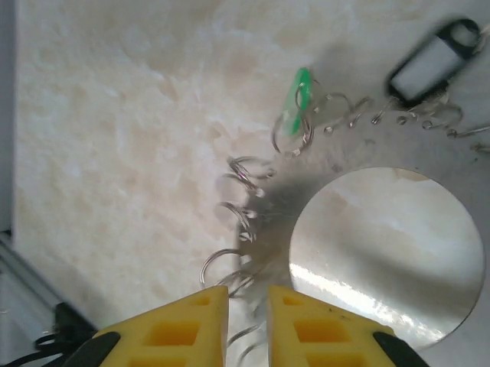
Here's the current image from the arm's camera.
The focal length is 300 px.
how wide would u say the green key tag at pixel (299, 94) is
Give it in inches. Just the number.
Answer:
0.6
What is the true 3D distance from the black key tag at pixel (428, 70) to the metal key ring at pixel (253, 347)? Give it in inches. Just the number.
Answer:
8.8
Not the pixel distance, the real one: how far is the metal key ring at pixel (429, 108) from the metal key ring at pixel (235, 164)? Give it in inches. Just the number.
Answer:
5.1
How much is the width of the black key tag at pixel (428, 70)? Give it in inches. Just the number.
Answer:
1.0
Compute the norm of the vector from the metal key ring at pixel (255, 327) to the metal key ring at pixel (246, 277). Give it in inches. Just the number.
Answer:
1.5
